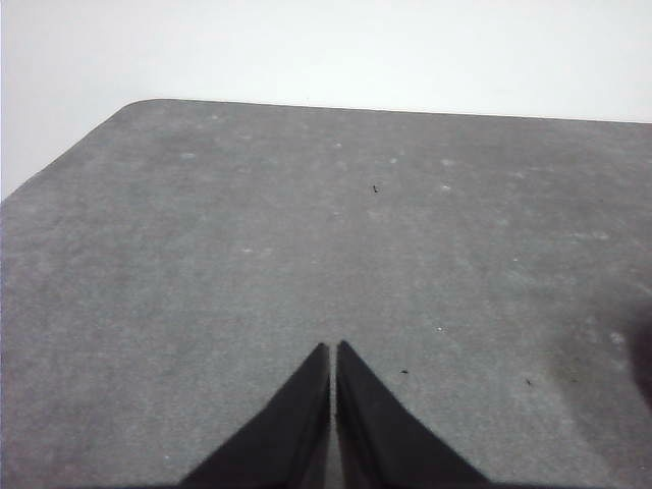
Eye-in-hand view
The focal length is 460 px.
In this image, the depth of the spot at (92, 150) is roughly 53 cm.
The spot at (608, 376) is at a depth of 28 cm.
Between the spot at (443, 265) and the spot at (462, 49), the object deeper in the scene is the spot at (462, 49).
